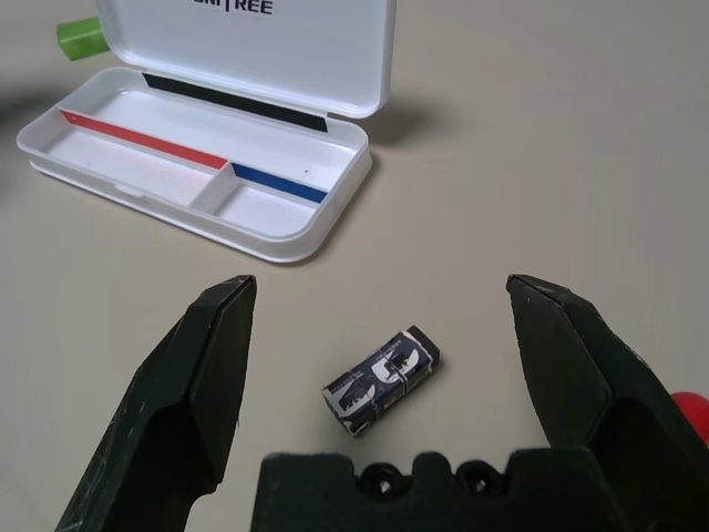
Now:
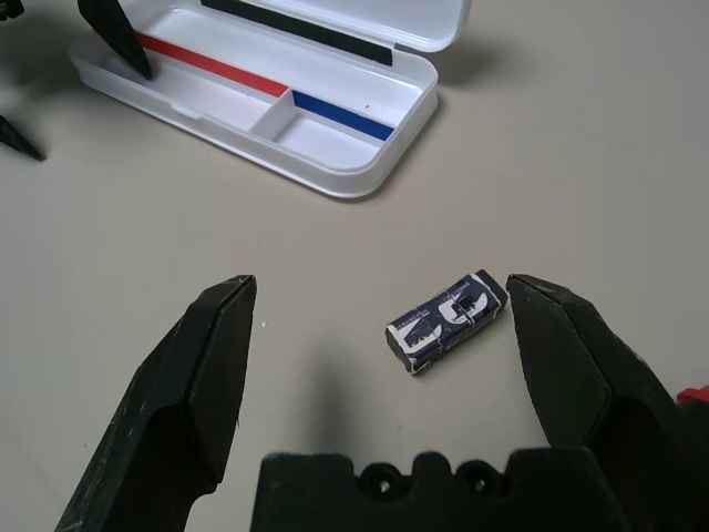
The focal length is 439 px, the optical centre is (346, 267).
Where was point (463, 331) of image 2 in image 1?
[397, 390]
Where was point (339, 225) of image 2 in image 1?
[278, 290]
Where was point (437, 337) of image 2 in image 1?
[370, 398]
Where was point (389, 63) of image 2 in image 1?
[324, 130]
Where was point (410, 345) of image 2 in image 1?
[344, 408]
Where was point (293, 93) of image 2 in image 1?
[232, 165]
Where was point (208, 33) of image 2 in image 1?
[155, 112]
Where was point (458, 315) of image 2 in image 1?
[390, 373]
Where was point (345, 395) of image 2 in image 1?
hidden
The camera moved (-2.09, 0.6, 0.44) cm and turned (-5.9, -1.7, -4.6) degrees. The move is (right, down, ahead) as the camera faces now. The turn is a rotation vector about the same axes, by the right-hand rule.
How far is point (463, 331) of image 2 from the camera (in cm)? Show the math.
Same point in image 1: (397, 390)
Lens distortion: small
Without the rotation = (397, 390) rotated by (5.9, 1.7, 4.6) degrees = (401, 347)
Parallax in x = 401 - 463 = -62 px
Pixels from centre = 401 - 346 = 55 px
Depth = (focal length * move right - pixels from centre * move ahead) / parallax = (439 * (-2.09) - 55 * 0.44) / (-62) = (-917.51 - 24.2) / (-62) = -941.71 / (-62) = 15.2 cm
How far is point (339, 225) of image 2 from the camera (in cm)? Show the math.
Same point in image 1: (278, 290)
Lens distortion: small
Without the rotation = (278, 290) rotated by (5.9, 1.7, 4.6) degrees = (291, 240)
Parallax in x = 291 - 339 = -48 px
Pixels from centre = 291 - 346 = -55 px
Depth = (focal length * move right - pixels from centre * move ahead) / parallax = (439 * (-2.09) - (-55) * 0.44) / (-48) = (-917.51 - (-24.2)) / (-48) = -893.31 / (-48) = 18.6 cm
